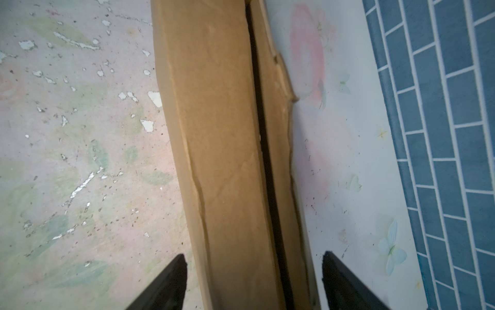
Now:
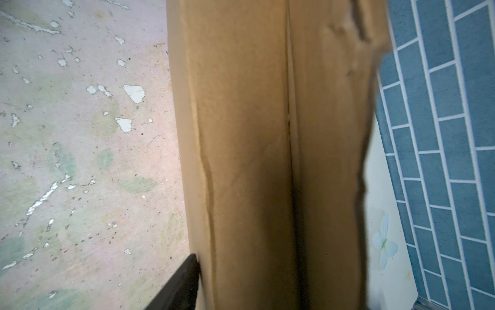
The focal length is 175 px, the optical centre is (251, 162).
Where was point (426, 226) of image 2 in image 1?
[439, 236]
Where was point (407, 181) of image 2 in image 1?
[420, 188]
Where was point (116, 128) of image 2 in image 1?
[141, 129]
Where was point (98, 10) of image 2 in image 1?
[130, 28]
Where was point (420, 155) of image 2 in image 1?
[434, 162]
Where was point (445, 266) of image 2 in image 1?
[459, 279]
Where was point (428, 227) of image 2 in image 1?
[441, 237]
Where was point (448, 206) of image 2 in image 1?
[463, 217]
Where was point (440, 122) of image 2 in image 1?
[456, 129]
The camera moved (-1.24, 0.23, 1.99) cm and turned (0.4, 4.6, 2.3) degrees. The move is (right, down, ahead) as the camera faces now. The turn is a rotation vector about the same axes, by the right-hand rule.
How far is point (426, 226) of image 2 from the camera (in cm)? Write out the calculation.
Same point in image 1: (439, 236)
Lens distortion: small, but non-square pixels can throw off triangulation
Depth by eye ~ 43.7 cm
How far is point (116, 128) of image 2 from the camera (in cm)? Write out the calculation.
Same point in image 1: (141, 129)
Lens distortion: small
With the camera's turn undone = (141, 129) rotated by (-0.4, -4.6, -2.3) degrees = (119, 133)
Disparity in y = 133 - 128 = 5 px, too small to triangulate
Depth by eye ~ 18.9 cm
